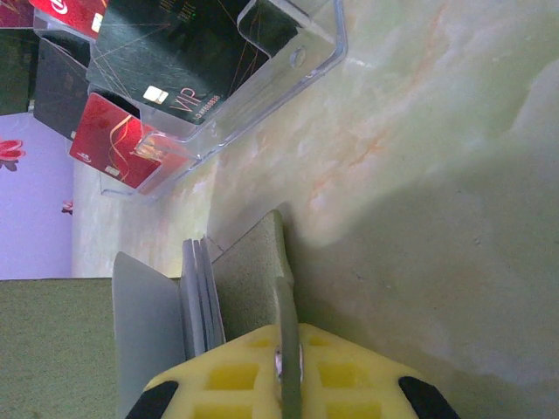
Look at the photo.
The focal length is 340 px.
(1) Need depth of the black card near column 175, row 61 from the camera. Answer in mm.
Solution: About 132 mm
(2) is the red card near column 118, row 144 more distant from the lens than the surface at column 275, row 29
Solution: Yes
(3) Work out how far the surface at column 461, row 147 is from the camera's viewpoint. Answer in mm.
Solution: About 72 mm
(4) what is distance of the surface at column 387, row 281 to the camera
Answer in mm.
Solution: About 85 mm
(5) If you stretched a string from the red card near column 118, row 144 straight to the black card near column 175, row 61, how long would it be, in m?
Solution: About 0.080 m
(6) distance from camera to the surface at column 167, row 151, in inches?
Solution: About 7.1 in
